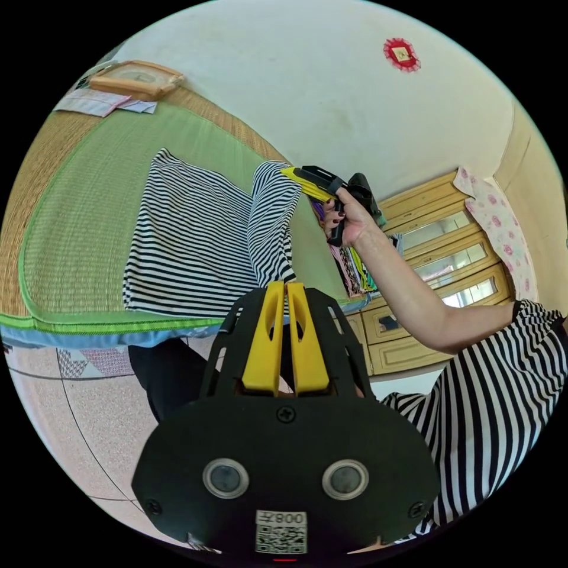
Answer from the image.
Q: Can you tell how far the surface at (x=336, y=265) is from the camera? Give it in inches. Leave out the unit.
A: 49.9
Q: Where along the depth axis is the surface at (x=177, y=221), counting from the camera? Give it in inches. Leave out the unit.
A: 12.5
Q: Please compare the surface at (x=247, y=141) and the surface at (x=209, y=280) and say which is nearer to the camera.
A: surface at (x=209, y=280)
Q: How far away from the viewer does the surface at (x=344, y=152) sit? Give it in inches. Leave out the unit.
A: 49.0
